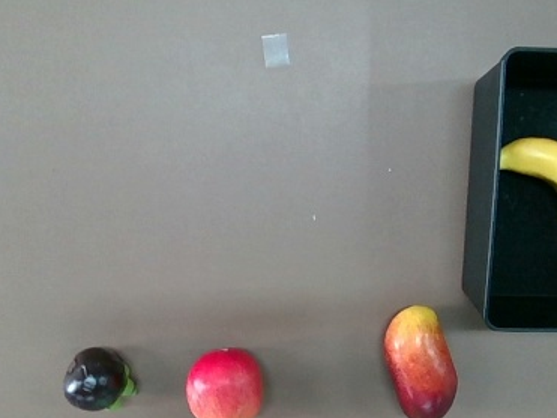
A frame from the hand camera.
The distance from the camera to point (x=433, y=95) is 58.3 cm.
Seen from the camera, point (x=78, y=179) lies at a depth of 59.1 cm.
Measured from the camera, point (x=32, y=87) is 58.4 cm away.
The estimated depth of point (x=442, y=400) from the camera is 55.4 cm.
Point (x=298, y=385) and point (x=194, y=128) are 28.6 cm apart.
